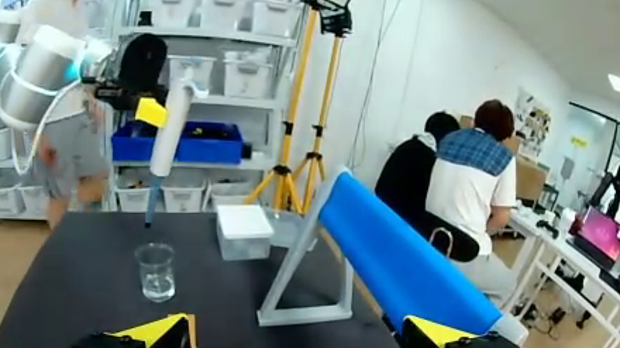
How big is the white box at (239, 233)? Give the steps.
Real size ≈ 11.2 cm
Edges: (217, 233), (272, 233)
Size in the image = 272 - 217 = 55 px
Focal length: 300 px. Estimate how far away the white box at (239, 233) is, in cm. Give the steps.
Depth = focal length × real size / size in the image = 300 × 11.2 / 55 = 61.1 cm
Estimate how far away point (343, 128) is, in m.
2.55
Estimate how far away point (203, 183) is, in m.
2.11
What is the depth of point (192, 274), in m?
0.54
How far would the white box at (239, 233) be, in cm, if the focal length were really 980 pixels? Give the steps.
Depth = focal length × real size / size in the image = 980 × 11.2 / 55 = 199.6 cm
